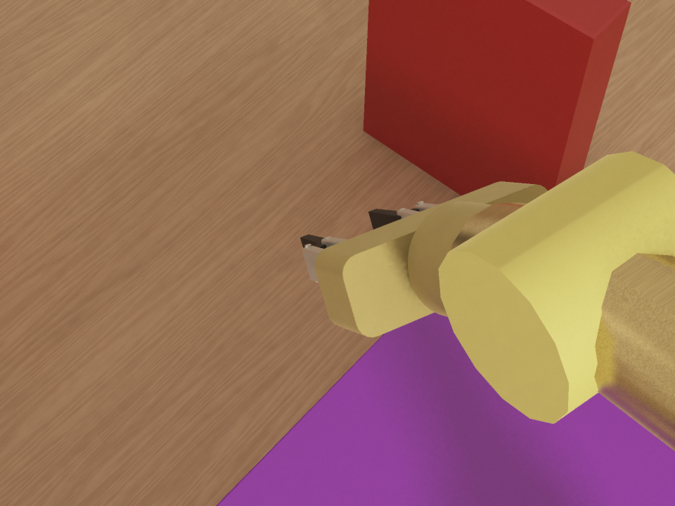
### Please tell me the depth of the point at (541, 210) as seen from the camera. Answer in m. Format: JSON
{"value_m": 0.58}

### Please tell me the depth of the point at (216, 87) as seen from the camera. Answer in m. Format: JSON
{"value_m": 2.31}

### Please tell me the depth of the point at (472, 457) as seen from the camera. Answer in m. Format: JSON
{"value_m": 1.18}

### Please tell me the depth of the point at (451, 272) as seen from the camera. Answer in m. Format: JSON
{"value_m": 0.60}

